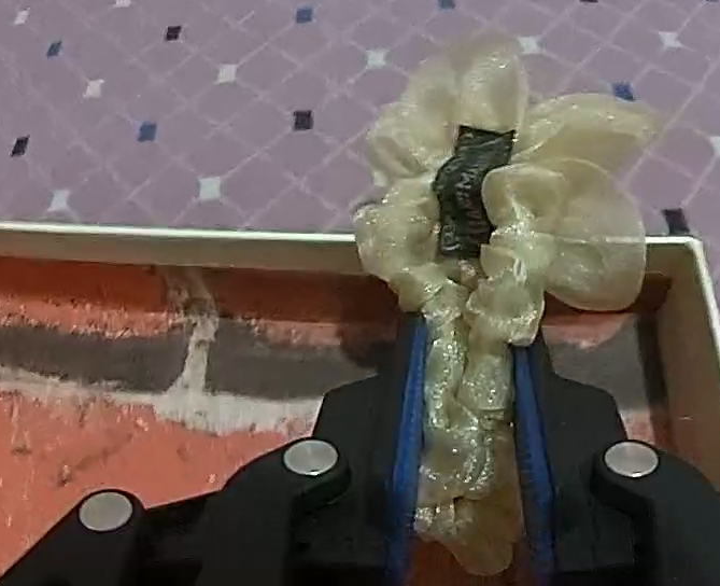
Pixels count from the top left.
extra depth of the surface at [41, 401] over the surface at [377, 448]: 0.079m.
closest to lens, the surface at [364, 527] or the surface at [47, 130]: The surface at [364, 527].
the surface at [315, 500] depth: 0.078m.
